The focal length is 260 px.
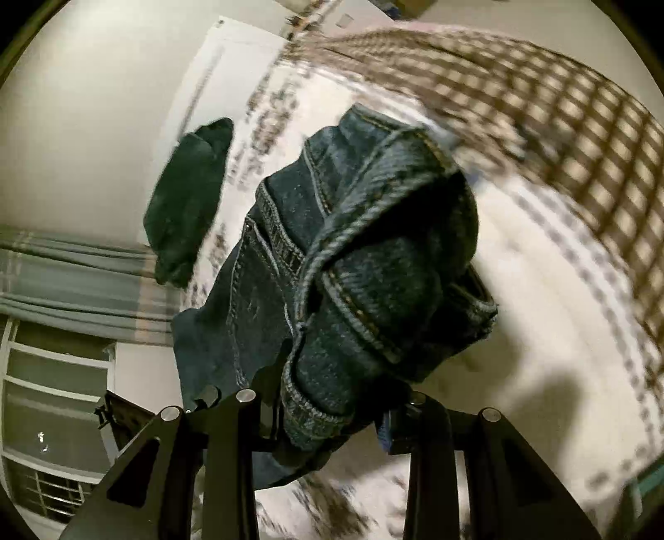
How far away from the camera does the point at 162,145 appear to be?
123.9 centimetres

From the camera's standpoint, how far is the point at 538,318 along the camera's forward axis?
0.481 feet

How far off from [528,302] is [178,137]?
6.072 ft

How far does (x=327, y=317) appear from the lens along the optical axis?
70 millimetres

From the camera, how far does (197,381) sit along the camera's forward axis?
8.09 inches

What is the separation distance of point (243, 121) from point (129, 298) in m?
1.468

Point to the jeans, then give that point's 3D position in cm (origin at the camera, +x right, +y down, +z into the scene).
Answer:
(374, 266), at (1.1, -0.3, 6.3)

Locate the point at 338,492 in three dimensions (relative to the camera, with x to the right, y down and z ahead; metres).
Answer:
(0.011, 0.312, 0.279)

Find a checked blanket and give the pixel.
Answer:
(540, 104)

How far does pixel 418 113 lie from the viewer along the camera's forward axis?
0.236m

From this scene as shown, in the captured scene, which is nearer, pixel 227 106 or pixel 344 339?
pixel 344 339

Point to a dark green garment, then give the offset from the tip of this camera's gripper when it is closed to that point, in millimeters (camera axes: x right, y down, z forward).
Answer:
(187,200), offset (-697, -426, 920)

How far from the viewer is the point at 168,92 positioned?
1014mm

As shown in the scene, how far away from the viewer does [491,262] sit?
0.180 m

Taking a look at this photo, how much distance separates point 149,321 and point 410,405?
190.2 centimetres

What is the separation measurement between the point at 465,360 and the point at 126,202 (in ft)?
7.105

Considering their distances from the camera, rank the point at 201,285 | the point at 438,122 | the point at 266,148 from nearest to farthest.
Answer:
the point at 438,122 < the point at 266,148 < the point at 201,285

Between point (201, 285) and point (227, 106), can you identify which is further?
point (227, 106)

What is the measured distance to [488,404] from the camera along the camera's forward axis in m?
0.167

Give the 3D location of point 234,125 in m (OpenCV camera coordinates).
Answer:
(-0.537, -0.860, 1.151)
